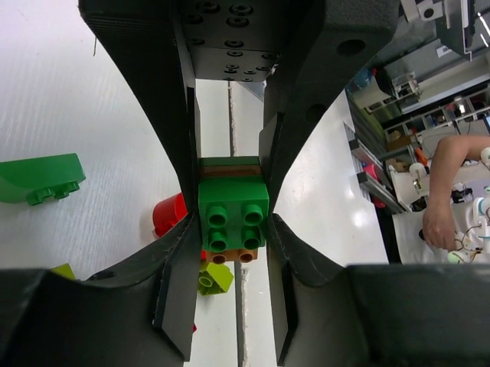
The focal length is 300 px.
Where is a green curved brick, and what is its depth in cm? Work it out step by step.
Location: (33, 180)
Edge pixels: (38, 157), (44, 200)
Size in the image = sqrt((44 - 38)^2 + (200 - 157)^2) = 43 px
Real size ≈ 2.7 cm
Depth = focal length * real size / size in the image = 300 * 2.7 / 43 = 18.8 cm
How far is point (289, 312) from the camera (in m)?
0.071
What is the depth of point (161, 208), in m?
0.268
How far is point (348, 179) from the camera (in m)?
0.762
